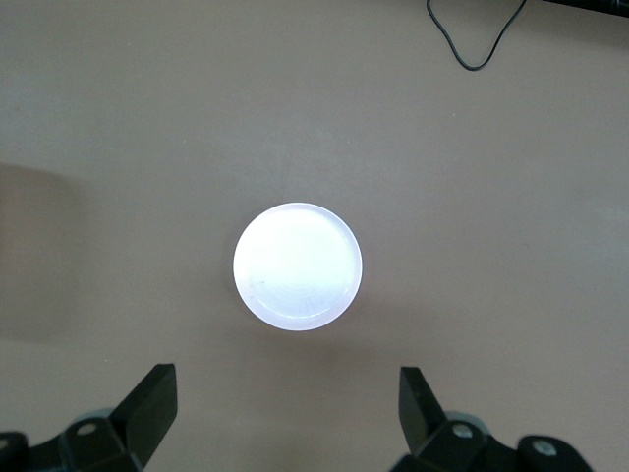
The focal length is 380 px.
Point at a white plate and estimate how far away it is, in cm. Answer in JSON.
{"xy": [299, 265], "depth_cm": 56.3}
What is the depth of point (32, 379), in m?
0.575
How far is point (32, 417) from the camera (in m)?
0.577
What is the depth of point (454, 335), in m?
0.573
